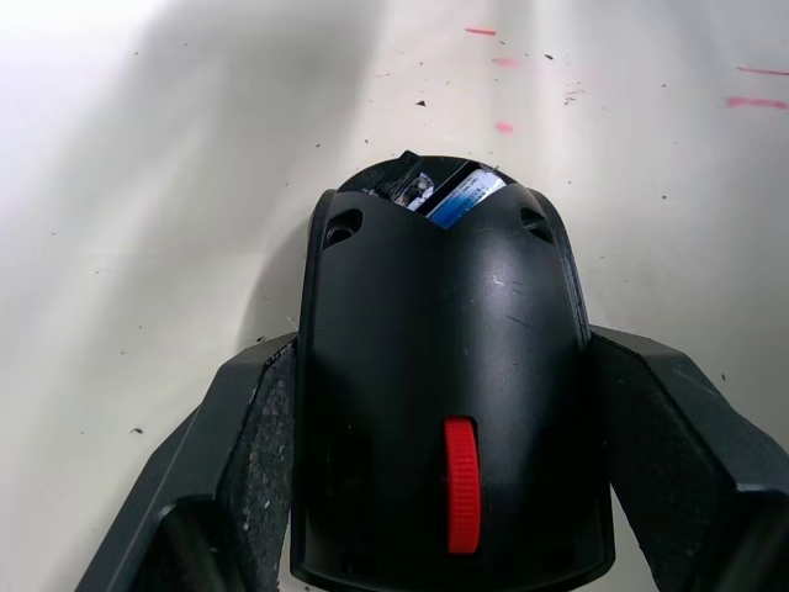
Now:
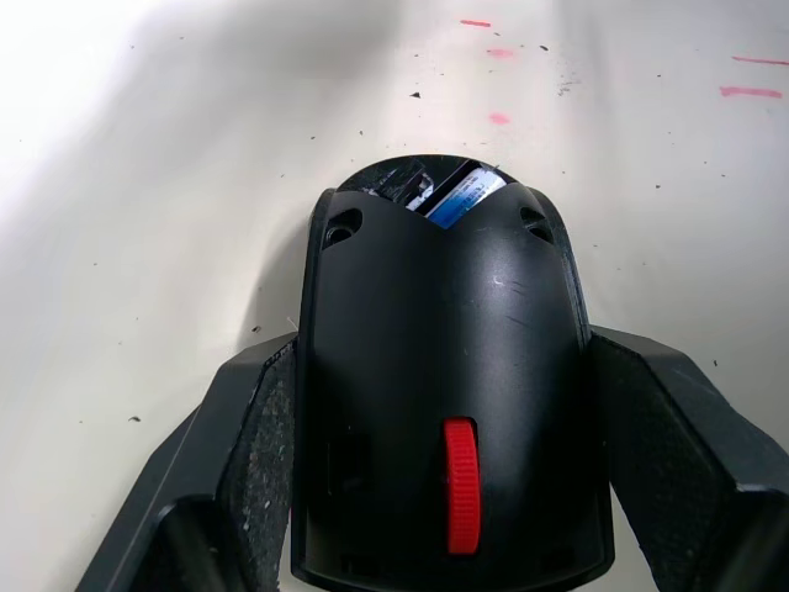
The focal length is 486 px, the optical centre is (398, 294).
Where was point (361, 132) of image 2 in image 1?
[366, 141]
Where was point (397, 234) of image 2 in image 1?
moved
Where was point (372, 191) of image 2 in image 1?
moved
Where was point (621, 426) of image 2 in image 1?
on the gripper
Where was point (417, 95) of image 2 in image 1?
[422, 103]
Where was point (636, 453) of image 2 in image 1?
on the gripper
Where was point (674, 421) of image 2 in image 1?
on the gripper
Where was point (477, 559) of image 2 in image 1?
on the gripper
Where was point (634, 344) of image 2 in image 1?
on the gripper
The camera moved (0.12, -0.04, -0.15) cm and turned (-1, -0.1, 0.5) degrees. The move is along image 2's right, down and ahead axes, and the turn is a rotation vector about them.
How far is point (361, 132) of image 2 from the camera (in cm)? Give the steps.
Match in image 1: (366, 141)
Lens distortion: small
Corrected for the turn = (366, 141) rotated by (1, 0.1, -0.5) degrees = (365, 132)
Parallax in x = 365 - 361 = 4 px, too small to triangulate
Estimated depth: about 16.9 cm
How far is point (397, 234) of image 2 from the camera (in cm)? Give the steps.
Match in image 1: it moved, so can't triangulate
Estimated depth: about 10.4 cm
